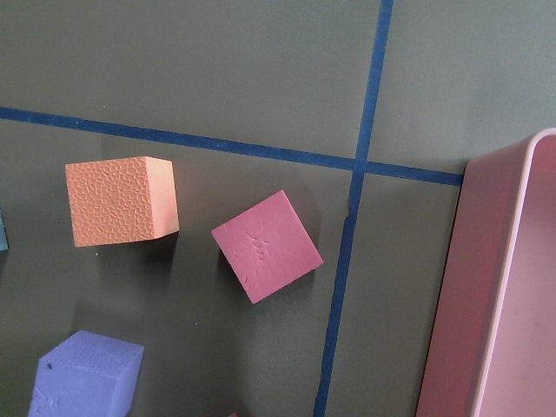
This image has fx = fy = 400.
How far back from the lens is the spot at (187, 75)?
~34.2 cm

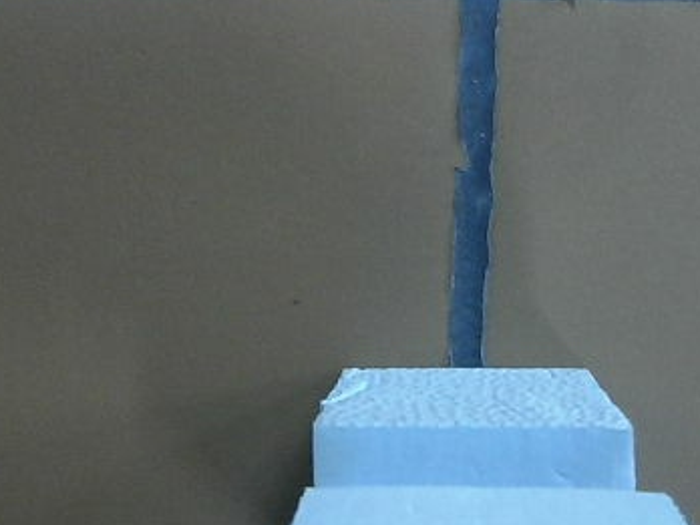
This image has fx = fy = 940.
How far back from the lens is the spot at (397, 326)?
~23.2 cm

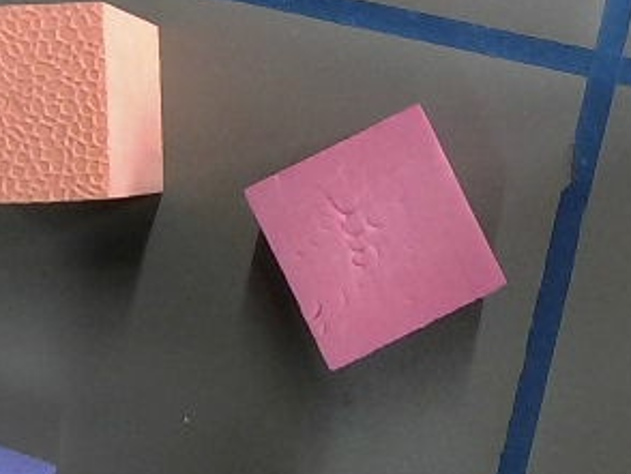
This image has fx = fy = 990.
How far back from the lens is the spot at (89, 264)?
~37.0 cm

